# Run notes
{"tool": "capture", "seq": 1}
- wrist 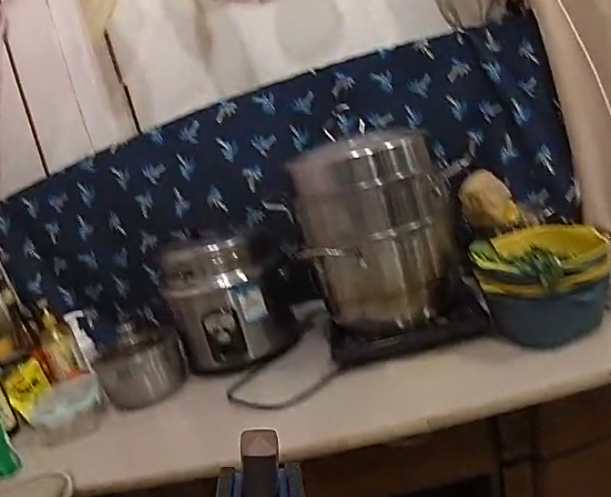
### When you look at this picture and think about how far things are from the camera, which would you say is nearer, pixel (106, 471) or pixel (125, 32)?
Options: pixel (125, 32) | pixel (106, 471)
pixel (106, 471)

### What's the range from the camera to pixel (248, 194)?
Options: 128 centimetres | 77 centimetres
128 centimetres

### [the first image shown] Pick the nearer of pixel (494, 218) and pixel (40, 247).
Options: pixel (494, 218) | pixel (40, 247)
pixel (494, 218)

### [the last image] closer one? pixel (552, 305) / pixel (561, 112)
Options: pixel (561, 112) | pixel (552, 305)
pixel (552, 305)

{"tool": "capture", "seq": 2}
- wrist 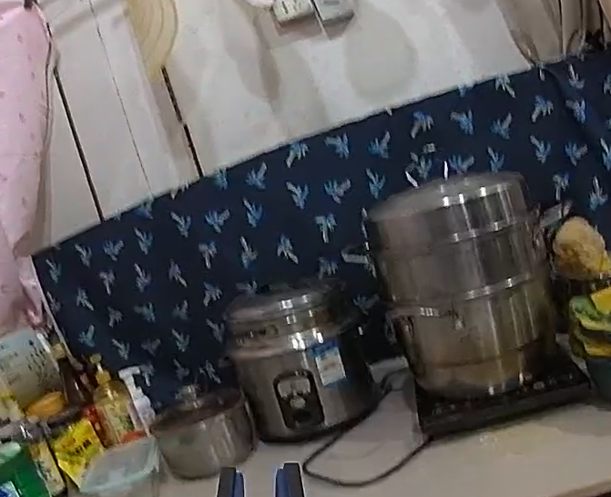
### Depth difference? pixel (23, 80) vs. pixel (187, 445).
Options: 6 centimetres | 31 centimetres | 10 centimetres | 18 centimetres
31 centimetres

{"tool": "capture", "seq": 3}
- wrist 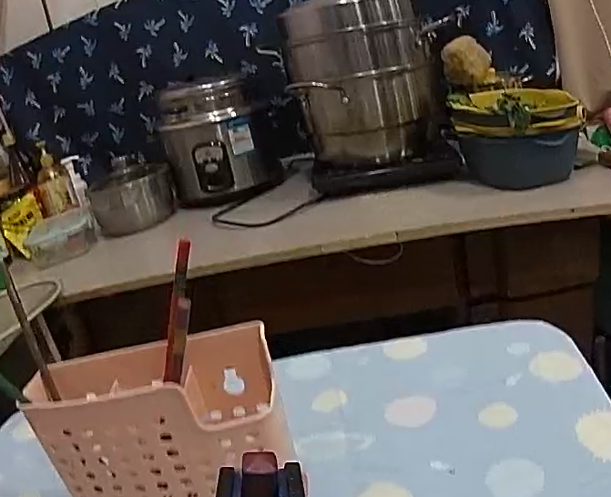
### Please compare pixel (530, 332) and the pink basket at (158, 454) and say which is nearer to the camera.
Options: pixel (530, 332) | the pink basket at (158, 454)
the pink basket at (158, 454)

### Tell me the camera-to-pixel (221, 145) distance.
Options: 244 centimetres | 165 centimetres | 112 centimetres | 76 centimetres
112 centimetres

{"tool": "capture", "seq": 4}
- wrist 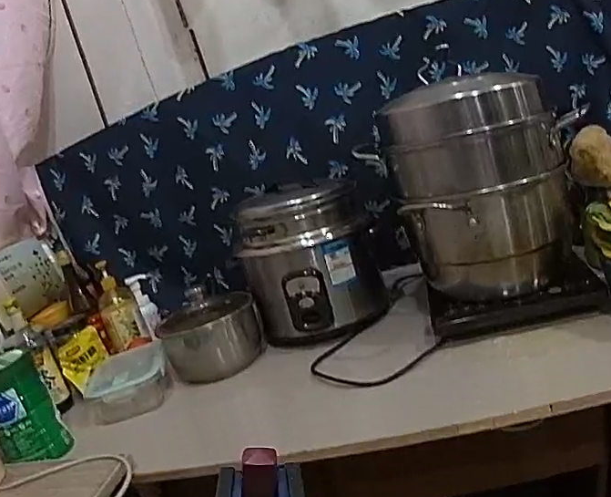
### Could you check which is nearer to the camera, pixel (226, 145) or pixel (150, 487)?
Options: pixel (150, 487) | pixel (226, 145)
pixel (150, 487)

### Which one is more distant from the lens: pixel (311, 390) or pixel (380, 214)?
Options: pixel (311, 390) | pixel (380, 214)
pixel (380, 214)

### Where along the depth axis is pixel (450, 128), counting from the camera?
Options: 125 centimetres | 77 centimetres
77 centimetres

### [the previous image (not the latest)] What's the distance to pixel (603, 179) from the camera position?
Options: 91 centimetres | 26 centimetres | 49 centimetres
91 centimetres

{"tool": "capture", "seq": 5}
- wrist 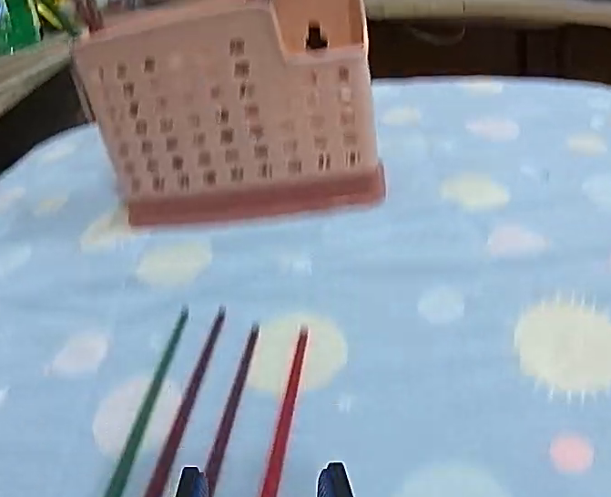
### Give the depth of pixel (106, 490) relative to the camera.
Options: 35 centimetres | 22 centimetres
22 centimetres

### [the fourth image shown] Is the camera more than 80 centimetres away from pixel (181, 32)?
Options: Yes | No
Yes

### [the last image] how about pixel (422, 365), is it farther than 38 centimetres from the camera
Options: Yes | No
No

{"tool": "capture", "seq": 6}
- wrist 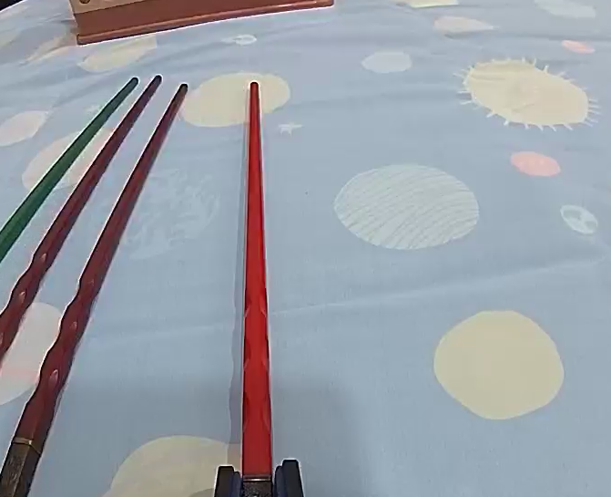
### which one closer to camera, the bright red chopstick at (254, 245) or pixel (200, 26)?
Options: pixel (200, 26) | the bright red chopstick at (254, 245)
the bright red chopstick at (254, 245)

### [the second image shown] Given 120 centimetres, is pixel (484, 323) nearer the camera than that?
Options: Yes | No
Yes

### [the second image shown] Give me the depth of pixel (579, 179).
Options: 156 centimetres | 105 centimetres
105 centimetres

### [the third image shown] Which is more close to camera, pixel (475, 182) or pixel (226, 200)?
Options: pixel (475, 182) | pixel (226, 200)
pixel (475, 182)

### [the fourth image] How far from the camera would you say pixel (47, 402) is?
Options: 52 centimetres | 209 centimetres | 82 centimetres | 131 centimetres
82 centimetres

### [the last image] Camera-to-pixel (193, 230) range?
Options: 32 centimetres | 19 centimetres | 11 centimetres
19 centimetres

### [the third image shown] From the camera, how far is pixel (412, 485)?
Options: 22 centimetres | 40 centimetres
40 centimetres

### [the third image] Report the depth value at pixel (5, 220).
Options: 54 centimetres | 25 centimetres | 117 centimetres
117 centimetres

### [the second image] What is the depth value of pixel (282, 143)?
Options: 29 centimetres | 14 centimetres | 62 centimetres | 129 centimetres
129 centimetres

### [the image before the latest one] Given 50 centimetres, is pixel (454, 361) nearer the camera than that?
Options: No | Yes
Yes

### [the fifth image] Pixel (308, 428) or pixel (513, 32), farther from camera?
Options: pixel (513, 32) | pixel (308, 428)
pixel (513, 32)

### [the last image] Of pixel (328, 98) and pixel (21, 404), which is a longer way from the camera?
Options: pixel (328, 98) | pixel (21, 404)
pixel (328, 98)

